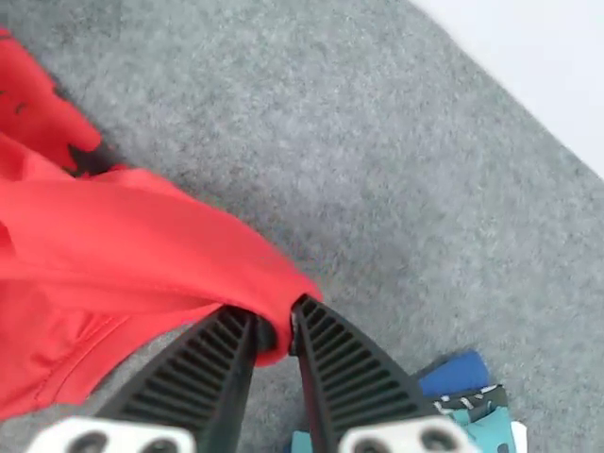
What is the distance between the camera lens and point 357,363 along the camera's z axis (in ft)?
0.328

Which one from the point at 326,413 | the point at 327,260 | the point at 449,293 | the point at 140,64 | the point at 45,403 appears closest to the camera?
the point at 326,413

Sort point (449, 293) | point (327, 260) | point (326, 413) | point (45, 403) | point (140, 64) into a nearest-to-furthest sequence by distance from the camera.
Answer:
point (326, 413) < point (45, 403) < point (140, 64) < point (327, 260) < point (449, 293)

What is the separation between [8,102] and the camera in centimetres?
22.0

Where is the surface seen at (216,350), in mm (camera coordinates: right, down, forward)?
(-23, 30, 104)

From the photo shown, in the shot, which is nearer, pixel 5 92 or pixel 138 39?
pixel 5 92

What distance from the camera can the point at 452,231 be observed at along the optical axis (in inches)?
14.27

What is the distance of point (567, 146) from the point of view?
426 mm

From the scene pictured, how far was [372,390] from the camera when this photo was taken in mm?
89

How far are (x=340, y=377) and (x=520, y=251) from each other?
35.1cm

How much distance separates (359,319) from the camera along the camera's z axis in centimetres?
32.0

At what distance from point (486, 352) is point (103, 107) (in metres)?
0.347

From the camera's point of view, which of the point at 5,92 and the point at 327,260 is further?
the point at 327,260

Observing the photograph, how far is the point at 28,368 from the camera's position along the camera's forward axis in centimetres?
21.6

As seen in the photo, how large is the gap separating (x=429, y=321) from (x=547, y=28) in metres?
0.251

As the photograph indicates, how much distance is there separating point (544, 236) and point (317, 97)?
9.98 inches

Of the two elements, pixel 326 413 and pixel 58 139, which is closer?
pixel 326 413

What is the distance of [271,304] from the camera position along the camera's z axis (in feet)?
0.407

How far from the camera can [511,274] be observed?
38.5cm

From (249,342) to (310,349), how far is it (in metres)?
0.019

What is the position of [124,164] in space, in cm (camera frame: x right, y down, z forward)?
(-11.6, -3.9, 26.5)

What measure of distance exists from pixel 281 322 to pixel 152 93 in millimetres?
212

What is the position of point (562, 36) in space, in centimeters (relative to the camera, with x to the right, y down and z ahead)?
(19.9, -15.1, 33.6)
